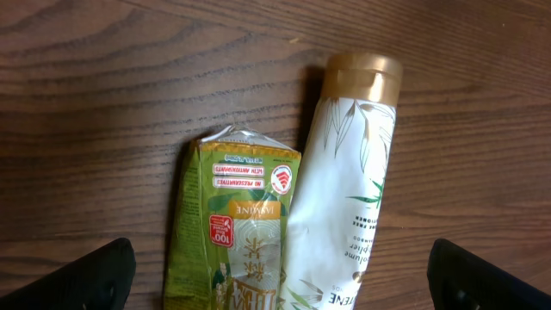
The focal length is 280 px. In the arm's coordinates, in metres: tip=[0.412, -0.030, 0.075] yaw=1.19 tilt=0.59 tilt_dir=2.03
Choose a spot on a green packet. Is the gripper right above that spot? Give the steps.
Green packet: at (239, 171)
Where the gripper would land: (240, 225)
Offset right in the image ≈ 0.000 m
Offset up in the image ≈ 0.026 m
Image right, in the arm's axes = (cos(yaw), sin(yaw)) = (cos(1.19), sin(1.19)) = (0.372, 0.928)
Image up, in the arm's axes = (-sin(yaw), cos(yaw)) = (-0.928, 0.372)
Move = offset right × image right + offset up × image up = 0.000 × (0.372, 0.928) + 0.026 × (-0.928, 0.372) = (-0.024, 0.010) m
New position = tip + move = (0.412, -0.030) + (-0.024, 0.010) = (0.388, -0.020) m
Distance to move = √((-0.024)² + 0.010²) = 0.026 m
Lined up (within 0.02 m)? 0.026 ≥ 0.02, so no
